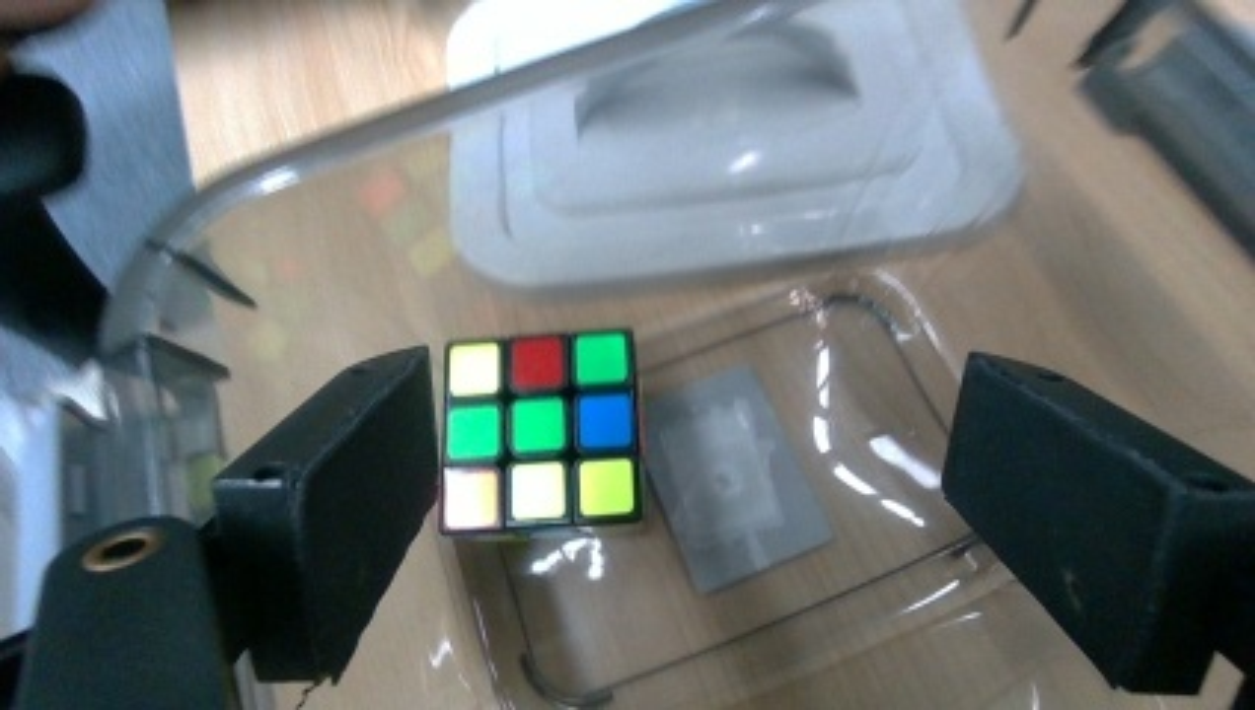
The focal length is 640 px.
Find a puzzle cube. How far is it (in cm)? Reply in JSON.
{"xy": [543, 433], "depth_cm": 17.8}
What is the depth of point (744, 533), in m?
0.225
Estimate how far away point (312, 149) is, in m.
0.138
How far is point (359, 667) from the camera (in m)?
0.217
